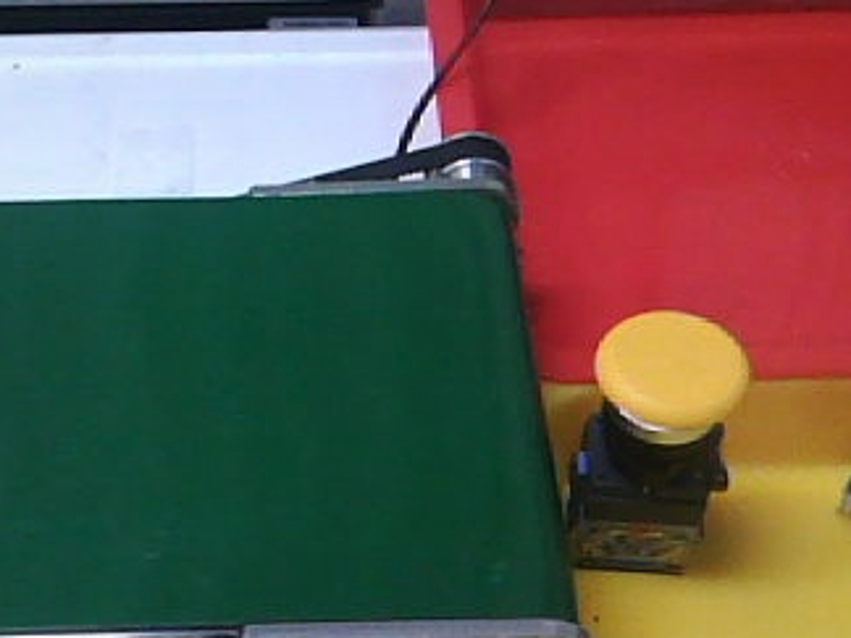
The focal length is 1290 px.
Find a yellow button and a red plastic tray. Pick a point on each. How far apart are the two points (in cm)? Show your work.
Yellow button: at (665, 366), depth ≈ 32.5 cm
Red plastic tray: at (799, 129), depth ≈ 50.6 cm
Difference in the image plane ≈ 14.7 cm
Depth difference = 50.6 − 32.5 = 18.1 cm
Total distance = √(difference in the image plane² + depth difference²) = √(14.7² + 18.1²) = 23.3 cm
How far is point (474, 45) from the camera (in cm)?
50.4
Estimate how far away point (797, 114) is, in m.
0.512
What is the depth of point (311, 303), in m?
0.355
